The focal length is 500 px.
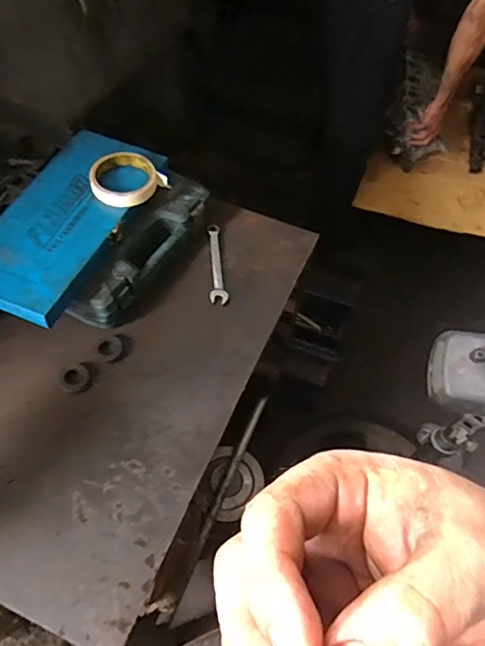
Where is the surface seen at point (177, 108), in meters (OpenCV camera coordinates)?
(-0.216, -0.714, 1.668)

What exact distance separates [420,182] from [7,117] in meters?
1.30

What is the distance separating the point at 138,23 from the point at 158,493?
55.46 inches

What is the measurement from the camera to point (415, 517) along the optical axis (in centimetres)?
16.6

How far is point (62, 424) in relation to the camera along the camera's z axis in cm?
63.8

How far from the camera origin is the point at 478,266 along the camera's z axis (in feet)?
5.69

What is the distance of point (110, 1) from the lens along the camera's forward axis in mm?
1346

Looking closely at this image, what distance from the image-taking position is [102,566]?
53.4 centimetres

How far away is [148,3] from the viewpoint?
4.824 ft

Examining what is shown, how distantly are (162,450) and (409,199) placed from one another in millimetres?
1406

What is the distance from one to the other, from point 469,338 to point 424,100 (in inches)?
49.71

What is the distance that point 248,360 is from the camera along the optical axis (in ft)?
2.28

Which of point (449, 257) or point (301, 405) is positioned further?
point (449, 257)

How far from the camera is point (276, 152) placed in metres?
1.72

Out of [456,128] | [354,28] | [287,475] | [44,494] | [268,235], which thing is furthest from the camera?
[456,128]

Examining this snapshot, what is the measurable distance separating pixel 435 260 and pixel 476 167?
1.156ft

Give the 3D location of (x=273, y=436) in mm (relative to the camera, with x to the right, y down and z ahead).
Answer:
(79, 291, 1283)

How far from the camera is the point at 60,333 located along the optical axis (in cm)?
67.6

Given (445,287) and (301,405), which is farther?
(445,287)

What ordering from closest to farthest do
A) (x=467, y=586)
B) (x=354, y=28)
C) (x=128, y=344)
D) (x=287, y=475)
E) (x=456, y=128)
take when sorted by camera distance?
(x=467, y=586)
(x=287, y=475)
(x=128, y=344)
(x=354, y=28)
(x=456, y=128)

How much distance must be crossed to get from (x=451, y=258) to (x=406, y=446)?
2.344 feet

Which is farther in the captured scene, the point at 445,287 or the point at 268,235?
the point at 445,287

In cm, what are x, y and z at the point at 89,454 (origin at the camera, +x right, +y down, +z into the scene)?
(-19.1, 16.4, 62.3)
